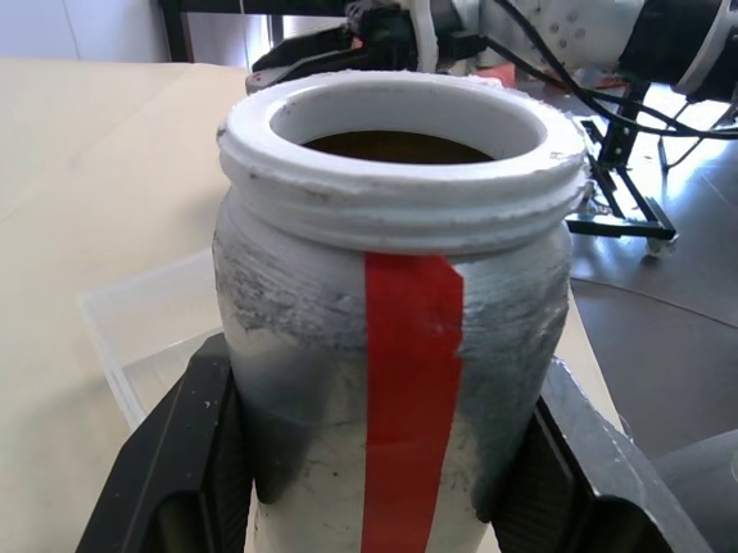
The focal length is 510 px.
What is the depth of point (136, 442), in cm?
6.3
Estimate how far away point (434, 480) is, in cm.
6.3
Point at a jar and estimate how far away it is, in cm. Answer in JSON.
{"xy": [392, 291], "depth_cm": 5.3}
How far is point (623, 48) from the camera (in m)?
0.307
